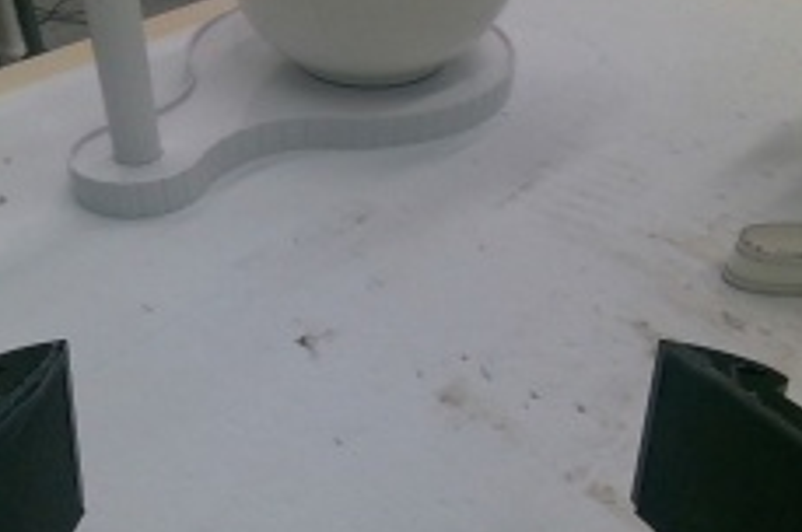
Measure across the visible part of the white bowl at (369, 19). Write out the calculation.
Physical size ~ 10.8 cm
Opposite edges: (250, 22), (492, 22)
Apparent size = 492 - 250 = 242 px
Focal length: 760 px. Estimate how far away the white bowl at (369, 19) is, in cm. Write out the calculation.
Depth = focal length * physical size / apparent size = 760 * 10.8 / 242 = 33.9 cm
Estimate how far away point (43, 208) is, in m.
0.317
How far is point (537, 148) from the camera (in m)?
0.348
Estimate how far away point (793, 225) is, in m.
0.269
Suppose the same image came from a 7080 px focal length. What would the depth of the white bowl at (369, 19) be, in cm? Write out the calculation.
Depth = focal length * physical size / apparent size = 7080 * 10.8 / 242 = 316.0 cm
